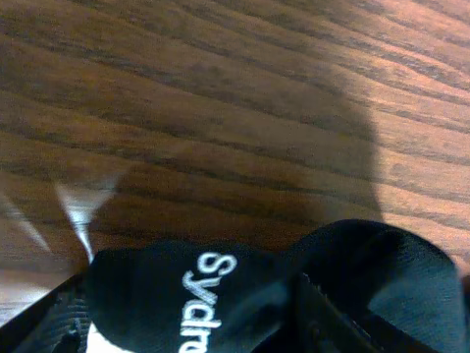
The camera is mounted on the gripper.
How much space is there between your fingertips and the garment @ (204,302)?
13 mm
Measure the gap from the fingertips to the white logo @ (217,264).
18 mm
